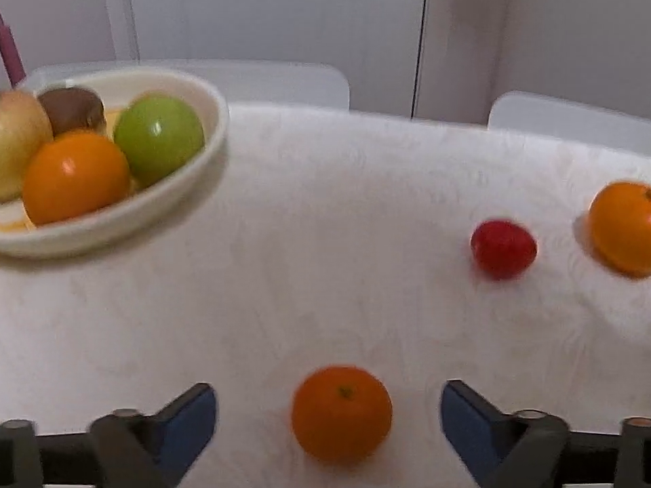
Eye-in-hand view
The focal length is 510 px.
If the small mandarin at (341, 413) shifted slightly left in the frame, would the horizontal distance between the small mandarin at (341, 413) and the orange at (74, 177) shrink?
yes
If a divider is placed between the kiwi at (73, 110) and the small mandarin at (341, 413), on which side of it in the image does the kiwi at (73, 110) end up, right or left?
left
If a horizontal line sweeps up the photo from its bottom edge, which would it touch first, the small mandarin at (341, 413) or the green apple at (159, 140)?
the small mandarin
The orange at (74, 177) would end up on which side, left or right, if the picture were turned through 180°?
right
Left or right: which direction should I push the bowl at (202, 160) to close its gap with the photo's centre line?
right
